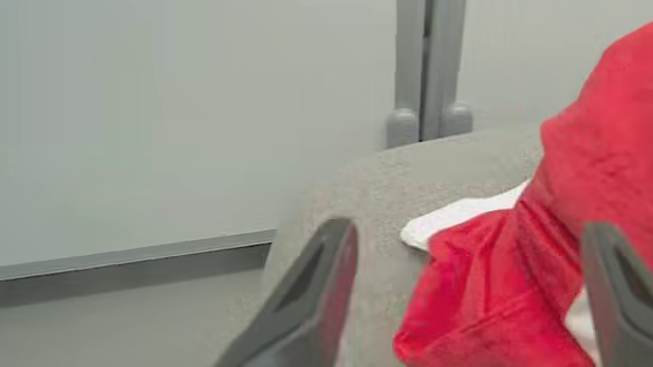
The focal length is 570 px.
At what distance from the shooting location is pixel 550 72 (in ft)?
2.24

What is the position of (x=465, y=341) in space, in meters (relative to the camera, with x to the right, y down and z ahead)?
(0.051, 0.058, 0.203)

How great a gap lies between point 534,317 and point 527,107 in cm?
56.4

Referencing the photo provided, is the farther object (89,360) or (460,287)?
(89,360)

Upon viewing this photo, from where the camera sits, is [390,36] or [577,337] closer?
[577,337]

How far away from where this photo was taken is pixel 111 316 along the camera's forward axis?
749mm

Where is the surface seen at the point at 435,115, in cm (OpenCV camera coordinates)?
(13.5, -8.4, 69.3)

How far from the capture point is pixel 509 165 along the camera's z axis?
0.36 meters

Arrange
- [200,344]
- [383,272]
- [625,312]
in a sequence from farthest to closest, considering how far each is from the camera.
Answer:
[200,344], [383,272], [625,312]

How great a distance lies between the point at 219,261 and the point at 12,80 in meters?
0.34

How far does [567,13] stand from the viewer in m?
0.64

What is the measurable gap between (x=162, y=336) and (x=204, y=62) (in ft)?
1.07

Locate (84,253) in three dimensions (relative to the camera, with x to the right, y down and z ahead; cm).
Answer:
(-27.7, 8.2, 73.1)

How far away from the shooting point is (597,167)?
0.586 feet

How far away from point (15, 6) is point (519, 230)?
525 millimetres

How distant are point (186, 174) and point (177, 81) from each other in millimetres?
115

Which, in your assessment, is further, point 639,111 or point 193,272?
point 193,272

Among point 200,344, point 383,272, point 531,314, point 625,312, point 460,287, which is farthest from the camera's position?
point 200,344

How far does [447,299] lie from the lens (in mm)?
231

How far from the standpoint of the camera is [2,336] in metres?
0.73

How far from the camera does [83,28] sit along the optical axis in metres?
0.58

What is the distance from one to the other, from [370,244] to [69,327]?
1.786 feet

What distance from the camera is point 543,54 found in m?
0.67
